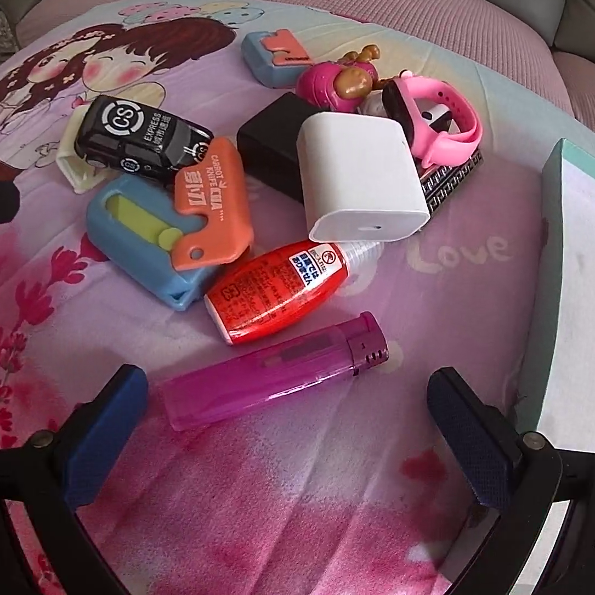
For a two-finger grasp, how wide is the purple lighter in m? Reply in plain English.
It's about 0.018 metres across.
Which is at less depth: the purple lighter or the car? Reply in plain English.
The purple lighter, it seems.
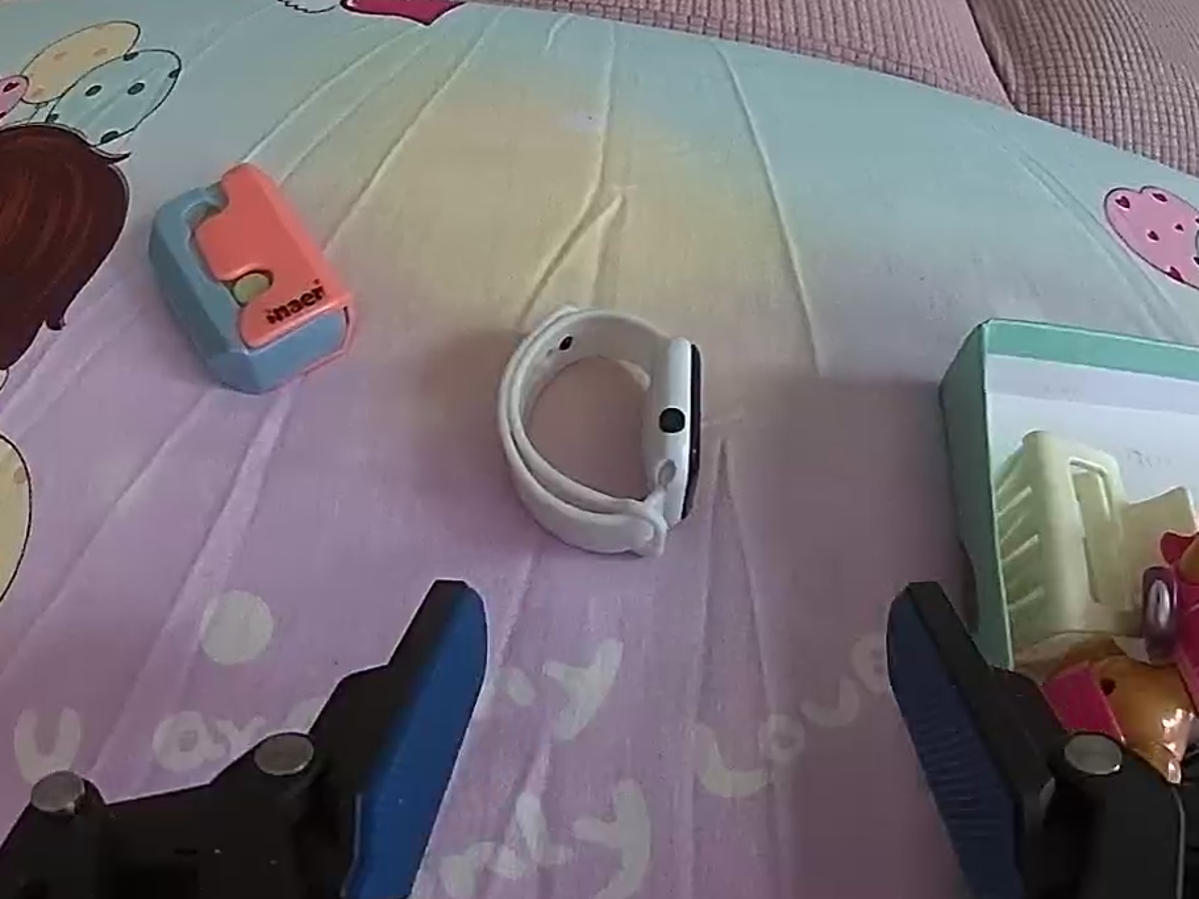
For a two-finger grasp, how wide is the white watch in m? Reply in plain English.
It's about 0.047 metres across.
